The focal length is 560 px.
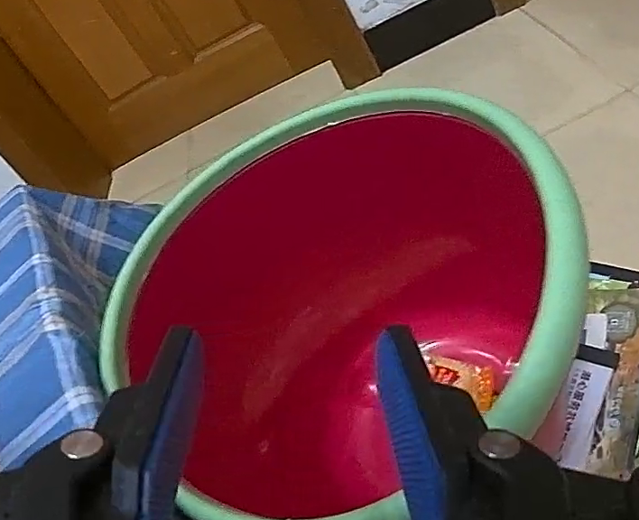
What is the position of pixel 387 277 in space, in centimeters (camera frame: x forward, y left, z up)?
(41.4, -5.1, -1.4)

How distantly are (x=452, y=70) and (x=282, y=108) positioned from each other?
0.473 metres

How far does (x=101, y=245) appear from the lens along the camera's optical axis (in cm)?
50.8

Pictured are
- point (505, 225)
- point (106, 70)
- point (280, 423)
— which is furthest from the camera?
point (106, 70)

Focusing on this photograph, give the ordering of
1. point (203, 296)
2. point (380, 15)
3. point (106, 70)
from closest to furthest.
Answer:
point (203, 296)
point (380, 15)
point (106, 70)

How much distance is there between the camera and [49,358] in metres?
0.264

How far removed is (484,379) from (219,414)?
19.9cm

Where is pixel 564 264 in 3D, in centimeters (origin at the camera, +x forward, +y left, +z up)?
(18.6, -8.8, -0.3)

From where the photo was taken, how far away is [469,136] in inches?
10.65

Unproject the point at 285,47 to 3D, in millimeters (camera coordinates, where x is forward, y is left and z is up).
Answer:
(1461, 91, 589)

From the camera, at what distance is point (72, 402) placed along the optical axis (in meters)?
0.236

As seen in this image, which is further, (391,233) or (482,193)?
(391,233)

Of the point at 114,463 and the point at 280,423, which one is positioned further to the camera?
the point at 280,423

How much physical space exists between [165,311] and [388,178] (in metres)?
0.158

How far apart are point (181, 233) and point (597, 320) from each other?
33.7 centimetres

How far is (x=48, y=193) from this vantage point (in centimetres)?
49.4

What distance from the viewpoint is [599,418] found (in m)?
0.379

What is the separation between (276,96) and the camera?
4.898ft

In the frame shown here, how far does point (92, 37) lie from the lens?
4.448 feet

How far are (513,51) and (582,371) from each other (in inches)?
38.50

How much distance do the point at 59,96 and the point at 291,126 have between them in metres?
1.413

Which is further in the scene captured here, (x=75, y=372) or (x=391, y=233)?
(x=391, y=233)

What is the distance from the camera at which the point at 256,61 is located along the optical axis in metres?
1.478
